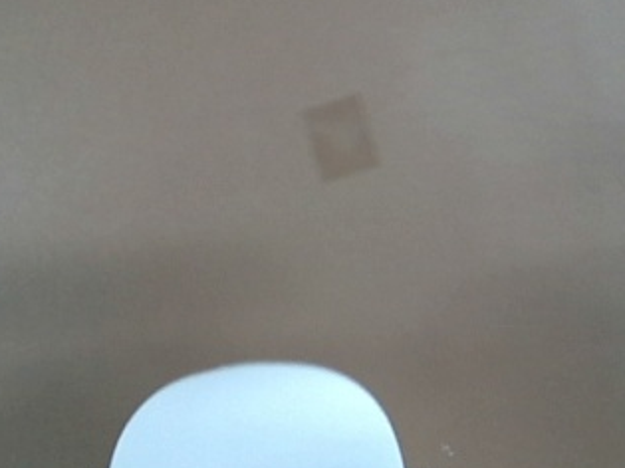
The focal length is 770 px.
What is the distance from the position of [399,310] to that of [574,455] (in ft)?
0.31

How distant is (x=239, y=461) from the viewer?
0.15 metres

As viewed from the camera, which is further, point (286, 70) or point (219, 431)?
point (286, 70)

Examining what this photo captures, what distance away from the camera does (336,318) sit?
0.31 m

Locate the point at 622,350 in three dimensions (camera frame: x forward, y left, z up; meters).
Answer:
(0.311, -0.125, -0.047)

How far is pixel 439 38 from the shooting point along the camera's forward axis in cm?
29.9

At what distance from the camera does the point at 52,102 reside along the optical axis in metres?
0.30

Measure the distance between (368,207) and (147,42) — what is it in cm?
10.8

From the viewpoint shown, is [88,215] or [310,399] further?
[88,215]

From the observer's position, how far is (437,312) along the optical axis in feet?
1.02

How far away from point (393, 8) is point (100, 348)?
0.585 feet

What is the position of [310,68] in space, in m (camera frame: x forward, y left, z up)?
(0.300, 0.001, 0.065)

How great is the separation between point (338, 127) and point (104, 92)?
93 millimetres

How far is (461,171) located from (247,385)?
0.572ft

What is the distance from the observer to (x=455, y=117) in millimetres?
302

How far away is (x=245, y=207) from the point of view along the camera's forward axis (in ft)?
1.00

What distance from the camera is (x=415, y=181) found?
305 millimetres

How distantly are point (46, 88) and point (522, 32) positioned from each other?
0.618ft

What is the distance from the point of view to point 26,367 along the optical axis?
0.31m

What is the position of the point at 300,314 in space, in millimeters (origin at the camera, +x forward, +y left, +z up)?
(310, 5, -32)
